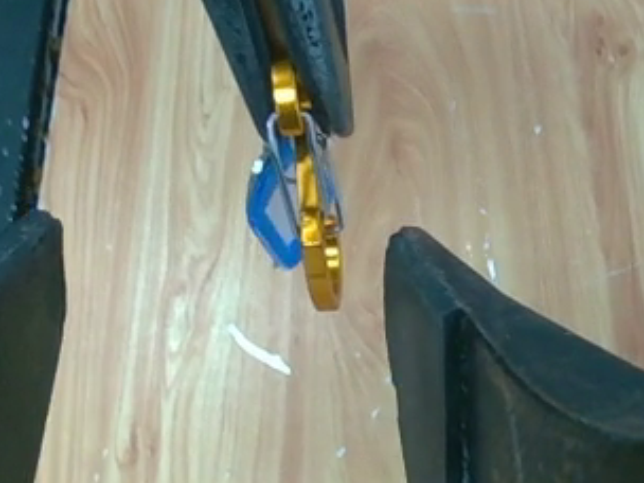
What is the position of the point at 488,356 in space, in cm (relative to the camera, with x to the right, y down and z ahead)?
(1.6, 1.1, 9.0)

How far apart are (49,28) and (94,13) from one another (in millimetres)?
26

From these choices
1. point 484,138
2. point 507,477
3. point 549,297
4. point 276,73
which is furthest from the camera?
point 484,138

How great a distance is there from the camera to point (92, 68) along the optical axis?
455 mm

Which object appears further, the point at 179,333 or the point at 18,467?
the point at 179,333

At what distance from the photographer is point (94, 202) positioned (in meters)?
0.432

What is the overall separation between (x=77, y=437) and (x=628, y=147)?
0.898ft

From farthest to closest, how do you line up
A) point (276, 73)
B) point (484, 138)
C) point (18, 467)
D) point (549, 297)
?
1. point (484, 138)
2. point (549, 297)
3. point (276, 73)
4. point (18, 467)

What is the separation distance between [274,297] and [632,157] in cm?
17.1

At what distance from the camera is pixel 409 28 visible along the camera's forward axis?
44.6 centimetres

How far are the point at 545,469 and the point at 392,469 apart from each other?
32.0 centimetres

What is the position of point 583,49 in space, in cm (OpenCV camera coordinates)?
(12.4, -9.1, 43.3)

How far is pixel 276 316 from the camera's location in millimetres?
405

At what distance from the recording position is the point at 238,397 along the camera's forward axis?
0.396 meters

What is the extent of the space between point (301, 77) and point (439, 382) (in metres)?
0.067

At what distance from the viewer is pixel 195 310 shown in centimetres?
41.0

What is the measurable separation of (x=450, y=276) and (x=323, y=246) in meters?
0.046

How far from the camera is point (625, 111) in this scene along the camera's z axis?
0.421 metres

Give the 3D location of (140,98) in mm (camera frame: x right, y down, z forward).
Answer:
(-91, -72, 447)

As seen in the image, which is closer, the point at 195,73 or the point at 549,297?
the point at 549,297

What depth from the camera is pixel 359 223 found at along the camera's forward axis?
415 millimetres

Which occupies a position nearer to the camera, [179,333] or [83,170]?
[179,333]

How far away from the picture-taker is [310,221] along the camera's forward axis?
0.521 feet
